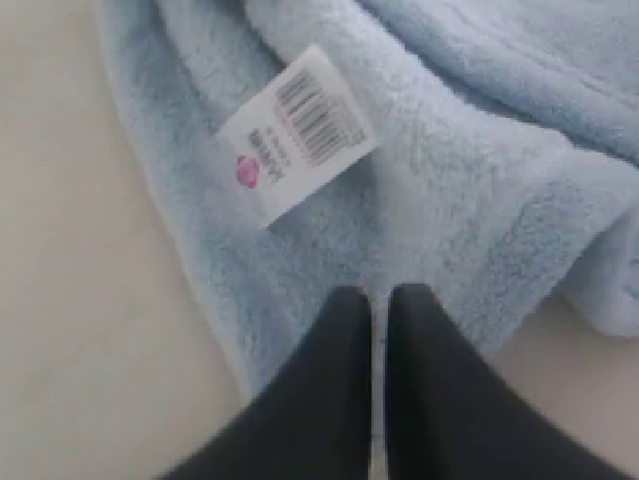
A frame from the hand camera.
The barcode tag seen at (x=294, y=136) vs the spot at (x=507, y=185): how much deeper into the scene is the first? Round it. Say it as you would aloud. Three centimetres.
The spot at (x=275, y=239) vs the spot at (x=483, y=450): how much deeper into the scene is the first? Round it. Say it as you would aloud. Thirteen centimetres.
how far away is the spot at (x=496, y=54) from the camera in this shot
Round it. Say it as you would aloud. Twenty-two centimetres.
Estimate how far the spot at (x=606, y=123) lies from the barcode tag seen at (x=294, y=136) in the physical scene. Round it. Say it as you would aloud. Ten centimetres.
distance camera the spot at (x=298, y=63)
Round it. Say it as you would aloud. Twenty centimetres.
